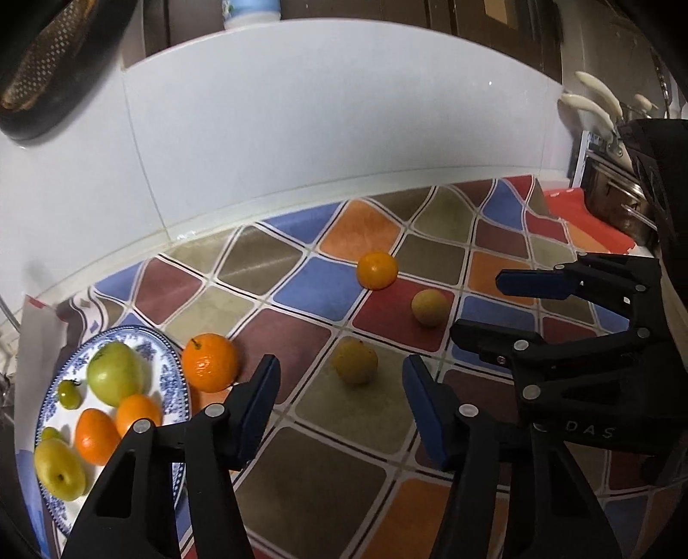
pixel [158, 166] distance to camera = 0.193 m
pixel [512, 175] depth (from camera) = 0.318 m
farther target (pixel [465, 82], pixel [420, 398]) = pixel [465, 82]
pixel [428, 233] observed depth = 0.286 m
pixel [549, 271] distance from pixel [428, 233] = 0.171 m
